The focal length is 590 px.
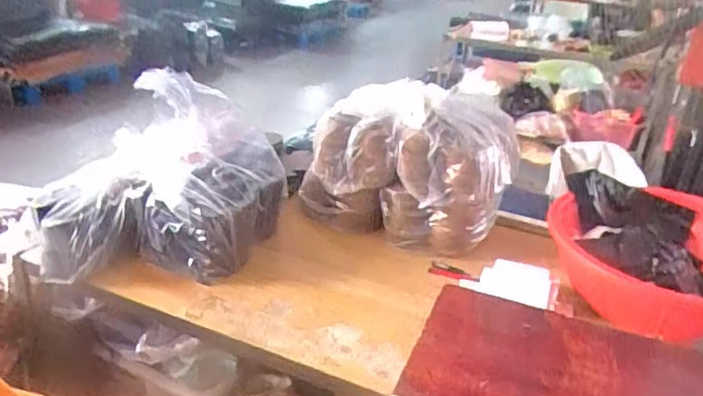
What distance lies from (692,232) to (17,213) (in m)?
1.467

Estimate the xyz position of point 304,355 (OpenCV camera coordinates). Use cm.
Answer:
(-7.2, 24.1, 89.5)

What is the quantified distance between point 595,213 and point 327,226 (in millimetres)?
556

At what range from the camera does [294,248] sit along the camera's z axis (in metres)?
1.203

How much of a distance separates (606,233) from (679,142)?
132.7cm

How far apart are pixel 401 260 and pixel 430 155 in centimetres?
21.7

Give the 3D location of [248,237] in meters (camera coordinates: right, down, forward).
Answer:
(-0.182, 0.069, 1.038)

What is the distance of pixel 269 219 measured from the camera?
1.171 m

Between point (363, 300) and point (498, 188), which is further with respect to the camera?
point (498, 188)

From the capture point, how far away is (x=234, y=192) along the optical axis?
1.068 metres

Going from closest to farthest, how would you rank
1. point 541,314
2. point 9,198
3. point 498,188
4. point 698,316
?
point 541,314
point 698,316
point 498,188
point 9,198

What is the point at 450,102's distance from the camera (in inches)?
45.47

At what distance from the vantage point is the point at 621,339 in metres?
0.647

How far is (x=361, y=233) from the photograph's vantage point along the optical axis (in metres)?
1.229

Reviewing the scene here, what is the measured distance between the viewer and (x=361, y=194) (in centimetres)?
118.0

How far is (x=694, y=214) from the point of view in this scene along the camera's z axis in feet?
3.928

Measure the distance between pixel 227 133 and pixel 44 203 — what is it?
1.144ft

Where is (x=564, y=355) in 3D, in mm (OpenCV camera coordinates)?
(215, 159, 590)

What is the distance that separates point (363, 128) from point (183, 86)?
35.4cm

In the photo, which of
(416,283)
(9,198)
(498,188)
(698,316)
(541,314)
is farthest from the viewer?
(9,198)

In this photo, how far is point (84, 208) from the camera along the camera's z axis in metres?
1.014

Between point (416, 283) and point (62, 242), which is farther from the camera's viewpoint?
point (416, 283)

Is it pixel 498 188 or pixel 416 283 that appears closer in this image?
pixel 416 283
